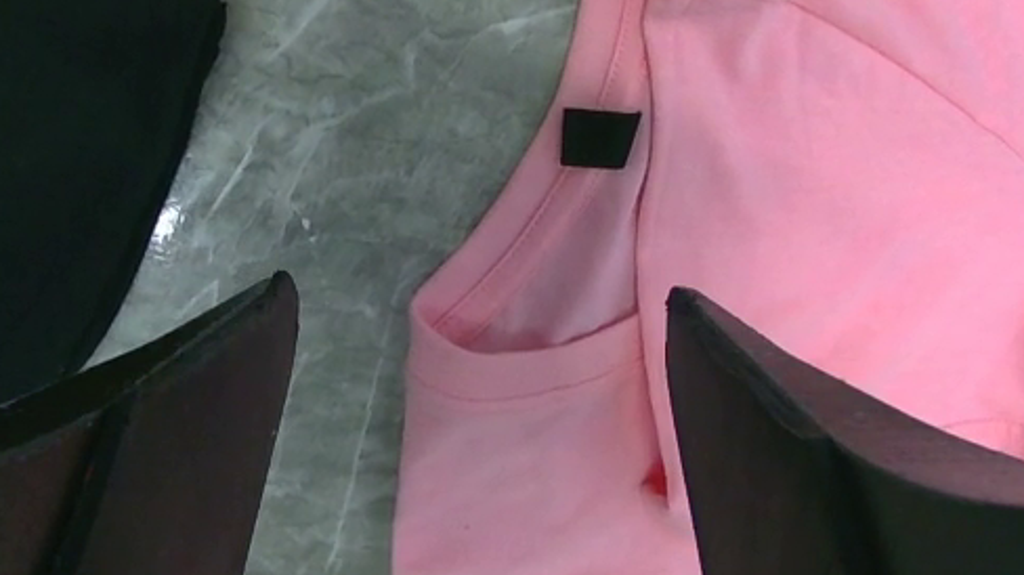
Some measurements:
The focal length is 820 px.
Side to side, the width of the small black tag is about 0.019 metres.
Judging by eye, the pink t-shirt is 0.255 metres from the camera.
Seen from the camera, the small black tag lies at a depth of 0.225 metres.
